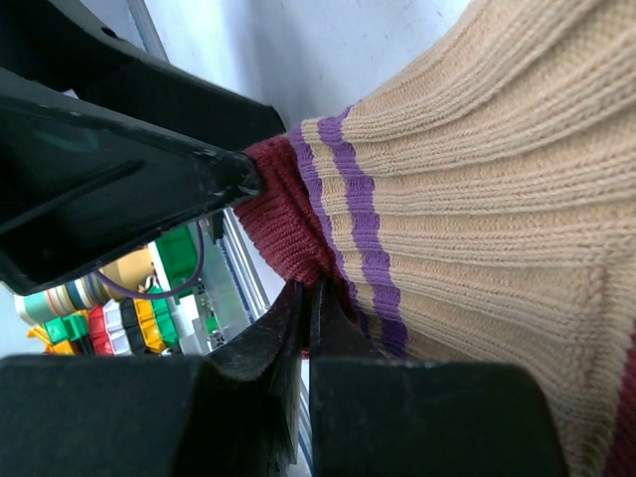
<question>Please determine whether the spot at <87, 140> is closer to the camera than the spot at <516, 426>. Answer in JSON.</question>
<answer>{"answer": false}</answer>
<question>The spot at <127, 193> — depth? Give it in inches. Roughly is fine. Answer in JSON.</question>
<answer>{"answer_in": 5}</answer>
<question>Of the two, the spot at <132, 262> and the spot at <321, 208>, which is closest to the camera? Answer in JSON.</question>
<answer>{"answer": "spot at <321, 208>"}</answer>
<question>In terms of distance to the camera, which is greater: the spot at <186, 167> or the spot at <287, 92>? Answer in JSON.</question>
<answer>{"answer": "spot at <287, 92>"}</answer>
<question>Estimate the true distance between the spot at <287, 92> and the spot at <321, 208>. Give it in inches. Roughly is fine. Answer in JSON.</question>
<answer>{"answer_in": 2}</answer>
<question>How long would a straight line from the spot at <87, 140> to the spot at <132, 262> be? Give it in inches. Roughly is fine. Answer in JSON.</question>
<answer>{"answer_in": 103}</answer>
